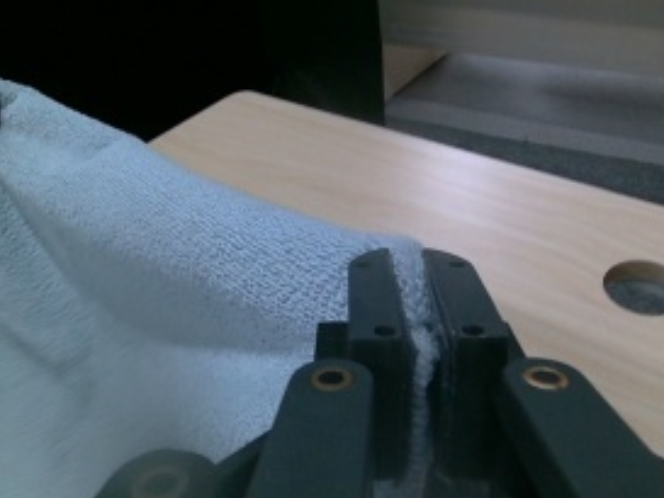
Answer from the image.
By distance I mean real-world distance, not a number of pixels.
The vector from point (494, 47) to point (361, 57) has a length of 1.5 ft.
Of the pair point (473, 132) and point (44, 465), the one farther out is point (473, 132).
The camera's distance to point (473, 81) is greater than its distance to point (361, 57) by 2.0 ft.
